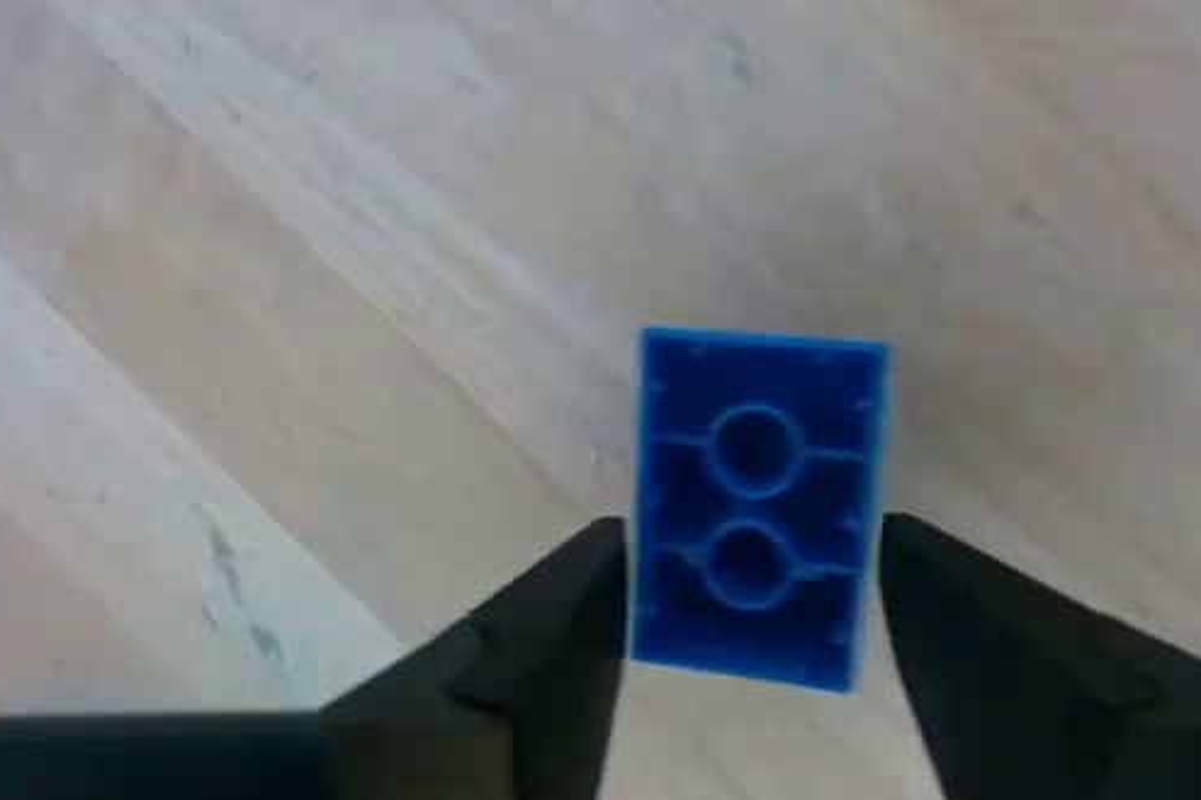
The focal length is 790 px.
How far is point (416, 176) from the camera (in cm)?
13.2
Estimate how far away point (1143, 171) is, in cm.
10.7
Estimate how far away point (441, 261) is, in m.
0.134
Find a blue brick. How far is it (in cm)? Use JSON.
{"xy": [754, 504], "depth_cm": 10.1}
